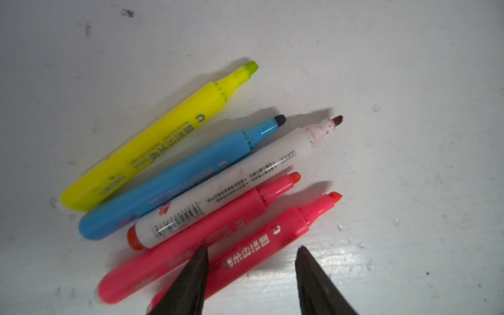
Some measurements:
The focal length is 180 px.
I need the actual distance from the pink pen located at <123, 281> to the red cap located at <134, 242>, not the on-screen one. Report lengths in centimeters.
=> 2.2 cm.
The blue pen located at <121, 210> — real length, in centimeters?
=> 11.9 cm.
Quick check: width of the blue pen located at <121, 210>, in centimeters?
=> 1.4 cm.
